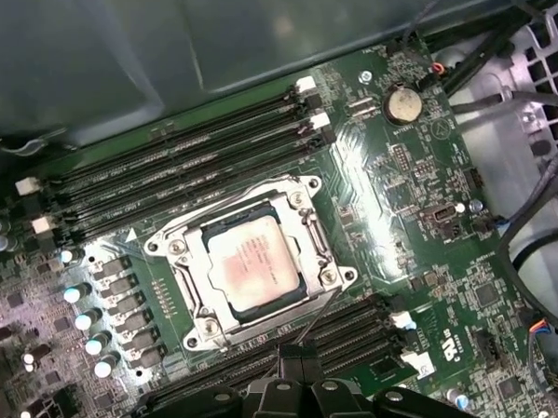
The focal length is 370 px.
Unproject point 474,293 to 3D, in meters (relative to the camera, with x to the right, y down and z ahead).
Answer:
(0.117, 0.051, 0.219)

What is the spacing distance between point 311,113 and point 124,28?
0.345 ft

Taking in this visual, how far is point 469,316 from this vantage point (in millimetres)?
218

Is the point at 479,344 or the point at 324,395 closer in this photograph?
the point at 324,395

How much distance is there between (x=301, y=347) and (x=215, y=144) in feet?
0.38

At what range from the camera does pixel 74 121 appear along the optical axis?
0.17 metres

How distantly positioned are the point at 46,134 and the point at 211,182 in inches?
3.24

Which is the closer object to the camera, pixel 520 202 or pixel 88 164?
pixel 88 164

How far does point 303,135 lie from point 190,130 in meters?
0.06

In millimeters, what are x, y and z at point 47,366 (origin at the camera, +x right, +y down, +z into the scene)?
(-121, 82, 189)

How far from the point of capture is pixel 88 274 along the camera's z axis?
19.3cm

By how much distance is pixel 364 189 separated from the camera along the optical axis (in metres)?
0.21

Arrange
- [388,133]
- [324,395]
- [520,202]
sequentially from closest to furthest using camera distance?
[324,395] < [388,133] < [520,202]

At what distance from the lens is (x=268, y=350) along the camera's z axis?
0.20 meters

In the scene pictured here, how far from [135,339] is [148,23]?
14.8 cm

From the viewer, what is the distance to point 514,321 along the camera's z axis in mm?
222

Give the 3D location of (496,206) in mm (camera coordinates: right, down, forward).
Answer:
(141, -2, 238)

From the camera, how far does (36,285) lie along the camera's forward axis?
0.19 m

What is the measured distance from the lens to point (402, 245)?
0.704 ft

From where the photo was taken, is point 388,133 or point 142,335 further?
point 388,133

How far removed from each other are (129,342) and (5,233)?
8.5 centimetres

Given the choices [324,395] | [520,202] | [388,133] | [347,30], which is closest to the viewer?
[324,395]

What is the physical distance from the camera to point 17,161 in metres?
0.18
